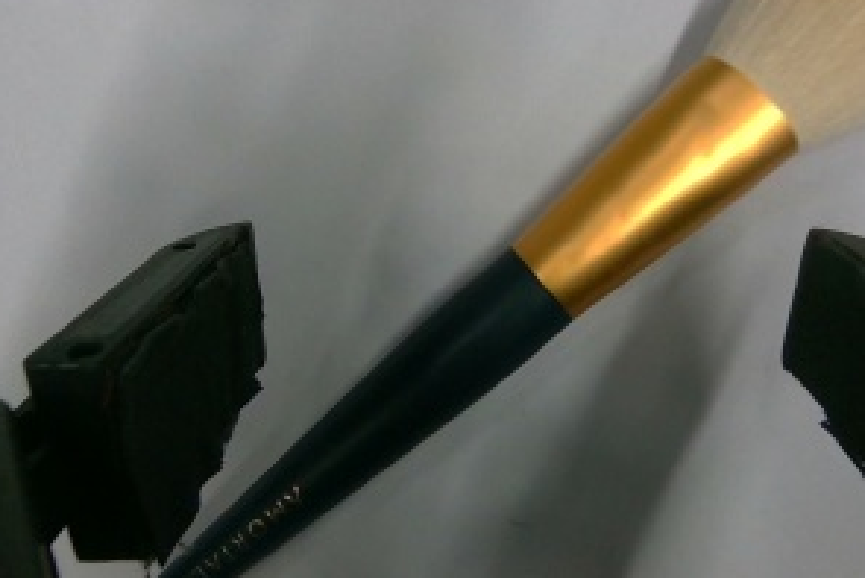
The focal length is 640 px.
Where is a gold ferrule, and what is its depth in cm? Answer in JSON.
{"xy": [705, 142], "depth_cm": 10.0}
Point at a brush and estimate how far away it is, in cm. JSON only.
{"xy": [840, 39], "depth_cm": 9.4}
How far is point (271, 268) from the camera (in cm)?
12.4
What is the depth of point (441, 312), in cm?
11.1
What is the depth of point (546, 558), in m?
0.12
